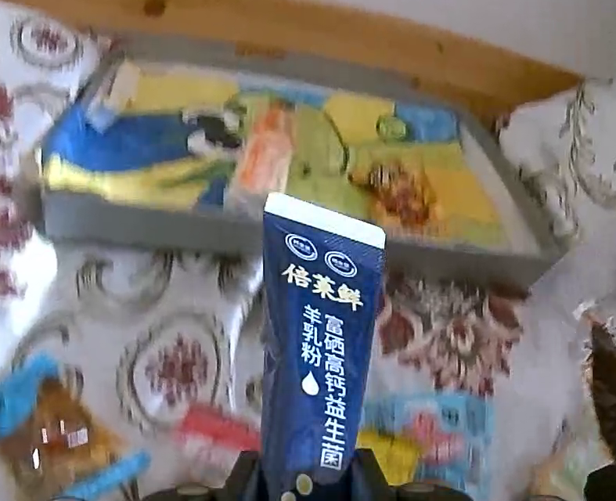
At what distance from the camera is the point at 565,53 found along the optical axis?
64.8 cm

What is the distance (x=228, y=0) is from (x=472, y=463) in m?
0.439

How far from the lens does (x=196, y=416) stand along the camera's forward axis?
27.6 centimetres

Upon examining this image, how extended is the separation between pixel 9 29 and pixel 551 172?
0.457 meters

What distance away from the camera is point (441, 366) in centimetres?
34.3

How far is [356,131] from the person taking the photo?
1.738ft

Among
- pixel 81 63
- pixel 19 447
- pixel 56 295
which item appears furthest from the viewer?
pixel 81 63

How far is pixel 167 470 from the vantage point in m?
0.255

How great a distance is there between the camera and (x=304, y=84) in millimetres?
551

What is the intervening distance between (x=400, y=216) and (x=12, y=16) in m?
0.345

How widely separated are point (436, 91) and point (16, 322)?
45.6 centimetres

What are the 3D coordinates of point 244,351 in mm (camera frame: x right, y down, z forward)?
(-35, 56, 317)

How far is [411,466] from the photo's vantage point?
10.77 inches

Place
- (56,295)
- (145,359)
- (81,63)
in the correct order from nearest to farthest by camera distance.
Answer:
(145,359)
(56,295)
(81,63)

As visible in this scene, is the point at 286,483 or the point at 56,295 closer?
the point at 286,483

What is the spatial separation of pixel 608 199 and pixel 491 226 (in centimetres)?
11.3

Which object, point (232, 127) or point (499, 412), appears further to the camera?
point (232, 127)

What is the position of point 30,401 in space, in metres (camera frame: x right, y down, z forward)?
(-0.134, 0.070, 0.250)

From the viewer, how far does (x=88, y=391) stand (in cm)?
28.2

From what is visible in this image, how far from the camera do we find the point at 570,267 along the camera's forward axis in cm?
41.0

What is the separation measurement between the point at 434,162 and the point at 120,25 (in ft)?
1.043

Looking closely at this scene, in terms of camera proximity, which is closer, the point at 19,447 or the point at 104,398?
the point at 19,447

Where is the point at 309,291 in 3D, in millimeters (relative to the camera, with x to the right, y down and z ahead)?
(0, 12, 169)
